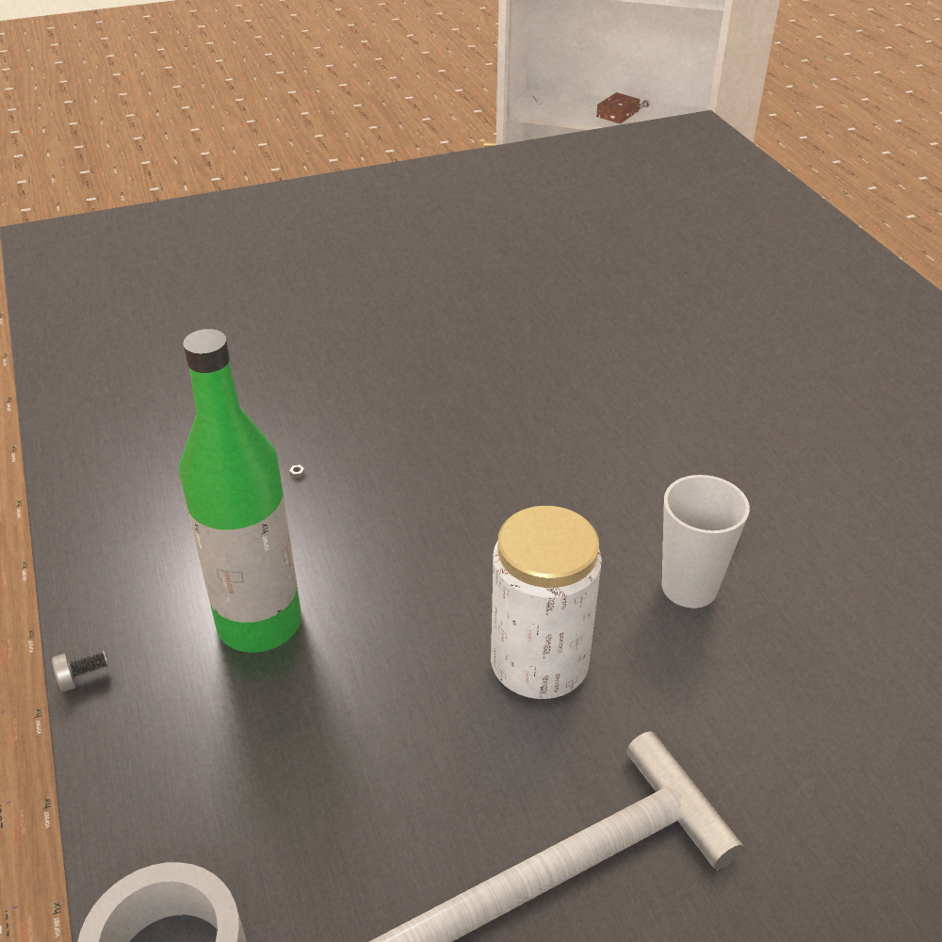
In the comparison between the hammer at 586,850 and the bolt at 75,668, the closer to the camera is the hammer.
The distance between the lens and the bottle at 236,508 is 83.2 cm.
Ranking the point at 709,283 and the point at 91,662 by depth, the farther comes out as the point at 709,283.
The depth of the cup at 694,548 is 92.4 cm.
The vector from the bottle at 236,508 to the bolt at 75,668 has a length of 21.7 cm.
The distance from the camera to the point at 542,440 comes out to 115.8 cm.
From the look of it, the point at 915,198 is 345.5 cm from the camera.
